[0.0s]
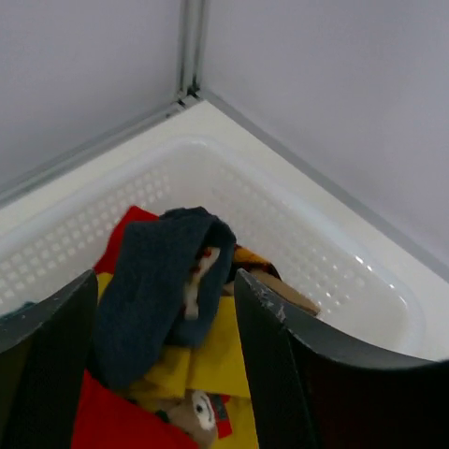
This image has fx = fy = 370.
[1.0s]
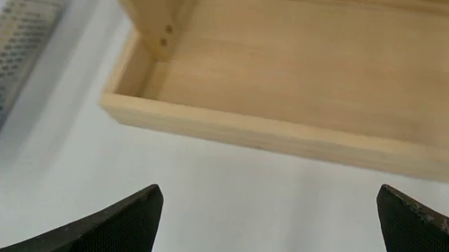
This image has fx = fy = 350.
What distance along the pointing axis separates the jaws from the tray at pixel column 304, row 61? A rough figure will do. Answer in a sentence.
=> That'd be 0.28 meters.
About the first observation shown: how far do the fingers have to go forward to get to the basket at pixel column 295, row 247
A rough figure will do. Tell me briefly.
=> 0.12 meters in the pointing direction.
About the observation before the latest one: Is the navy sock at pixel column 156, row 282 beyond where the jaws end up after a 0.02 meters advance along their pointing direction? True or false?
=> true
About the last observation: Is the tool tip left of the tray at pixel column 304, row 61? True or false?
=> true
